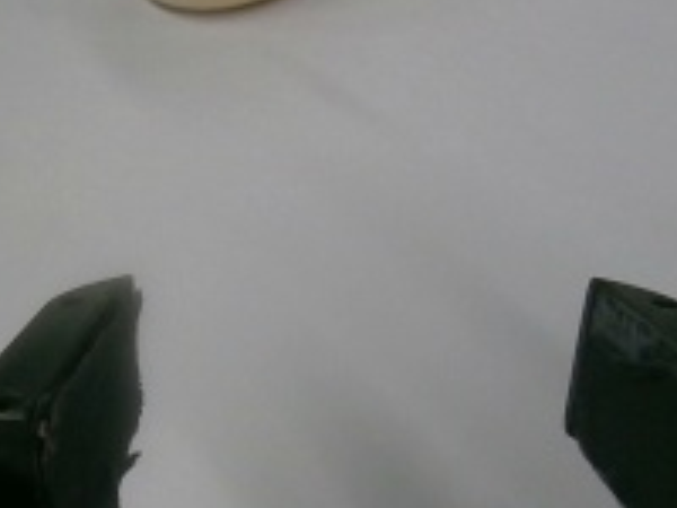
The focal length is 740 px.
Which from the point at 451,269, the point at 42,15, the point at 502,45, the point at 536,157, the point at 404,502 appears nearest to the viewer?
the point at 404,502

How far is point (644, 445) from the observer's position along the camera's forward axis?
0.085m

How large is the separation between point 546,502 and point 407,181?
0.110m

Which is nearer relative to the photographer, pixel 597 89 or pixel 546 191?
pixel 546 191

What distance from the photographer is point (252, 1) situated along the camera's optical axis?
0.304 meters

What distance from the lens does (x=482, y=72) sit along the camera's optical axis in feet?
0.882

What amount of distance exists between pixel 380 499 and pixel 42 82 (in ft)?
0.728

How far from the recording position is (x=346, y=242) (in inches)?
9.19

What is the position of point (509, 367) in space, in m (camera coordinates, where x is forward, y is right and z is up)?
(0.202, 0.046, -0.031)

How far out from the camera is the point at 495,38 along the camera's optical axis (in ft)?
0.912

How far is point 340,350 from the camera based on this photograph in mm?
211

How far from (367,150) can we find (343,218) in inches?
1.16

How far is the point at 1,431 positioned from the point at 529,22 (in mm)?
259

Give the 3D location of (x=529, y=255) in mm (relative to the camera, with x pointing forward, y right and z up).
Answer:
(222, 56, -1)

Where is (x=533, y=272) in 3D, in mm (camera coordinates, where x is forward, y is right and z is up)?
(218, 56, -6)

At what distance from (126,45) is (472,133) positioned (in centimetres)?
15.1

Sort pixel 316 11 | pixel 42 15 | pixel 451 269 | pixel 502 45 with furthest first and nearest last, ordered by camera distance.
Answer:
pixel 42 15 → pixel 316 11 → pixel 502 45 → pixel 451 269

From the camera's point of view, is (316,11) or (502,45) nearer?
(502,45)

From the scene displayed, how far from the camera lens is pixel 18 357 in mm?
77

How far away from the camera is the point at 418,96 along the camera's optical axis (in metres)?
0.266

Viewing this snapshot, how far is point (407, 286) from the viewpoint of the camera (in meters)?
0.221

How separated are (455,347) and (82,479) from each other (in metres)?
0.145

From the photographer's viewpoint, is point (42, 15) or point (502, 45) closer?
point (502, 45)
